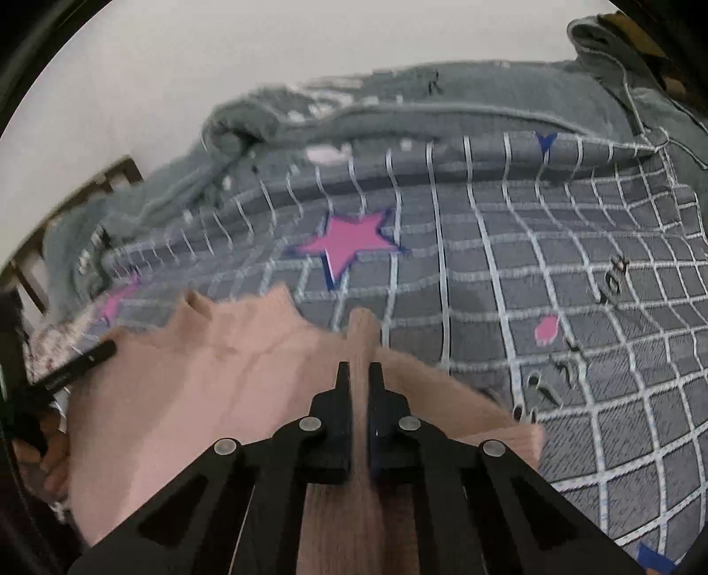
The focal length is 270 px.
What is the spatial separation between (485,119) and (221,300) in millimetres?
347

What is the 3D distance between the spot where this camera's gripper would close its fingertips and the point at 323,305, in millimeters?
103

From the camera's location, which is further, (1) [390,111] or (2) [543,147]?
(1) [390,111]

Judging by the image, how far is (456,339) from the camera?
0.520 feet

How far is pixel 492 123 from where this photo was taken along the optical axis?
8.77 inches

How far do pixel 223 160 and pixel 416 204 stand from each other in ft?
1.011

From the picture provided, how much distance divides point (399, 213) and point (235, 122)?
28.7 centimetres

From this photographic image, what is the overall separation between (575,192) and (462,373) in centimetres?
27.1

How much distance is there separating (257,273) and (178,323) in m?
0.099

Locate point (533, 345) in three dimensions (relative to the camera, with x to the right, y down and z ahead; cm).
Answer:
(10.4, 2.6, 13.8)

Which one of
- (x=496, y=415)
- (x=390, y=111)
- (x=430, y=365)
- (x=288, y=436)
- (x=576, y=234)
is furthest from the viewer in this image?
(x=390, y=111)

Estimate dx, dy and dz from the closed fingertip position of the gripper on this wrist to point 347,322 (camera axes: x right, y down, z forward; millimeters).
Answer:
(-10, -21, 75)

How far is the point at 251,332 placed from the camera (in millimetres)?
199

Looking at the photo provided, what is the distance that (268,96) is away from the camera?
334 mm

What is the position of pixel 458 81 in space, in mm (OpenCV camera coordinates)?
(134, -296, 260)

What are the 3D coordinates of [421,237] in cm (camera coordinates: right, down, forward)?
(5.7, -5.9, 24.3)

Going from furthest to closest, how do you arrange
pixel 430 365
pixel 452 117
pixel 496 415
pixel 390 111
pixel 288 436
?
1. pixel 390 111
2. pixel 452 117
3. pixel 430 365
4. pixel 496 415
5. pixel 288 436

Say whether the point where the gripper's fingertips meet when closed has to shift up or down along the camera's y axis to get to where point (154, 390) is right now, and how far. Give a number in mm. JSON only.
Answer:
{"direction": "down", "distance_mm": 41}

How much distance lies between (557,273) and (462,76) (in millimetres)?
307

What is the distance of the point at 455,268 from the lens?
20.1 centimetres

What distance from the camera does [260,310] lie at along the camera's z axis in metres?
0.219

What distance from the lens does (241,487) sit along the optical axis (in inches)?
2.35

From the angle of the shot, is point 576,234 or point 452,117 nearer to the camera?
point 576,234

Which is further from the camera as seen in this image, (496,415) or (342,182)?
(342,182)

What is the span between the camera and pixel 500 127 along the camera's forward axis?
0.718ft

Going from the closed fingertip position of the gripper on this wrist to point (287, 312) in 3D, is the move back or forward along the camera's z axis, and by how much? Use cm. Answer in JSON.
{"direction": "forward", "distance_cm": 8.3}

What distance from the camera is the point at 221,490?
0.051 metres
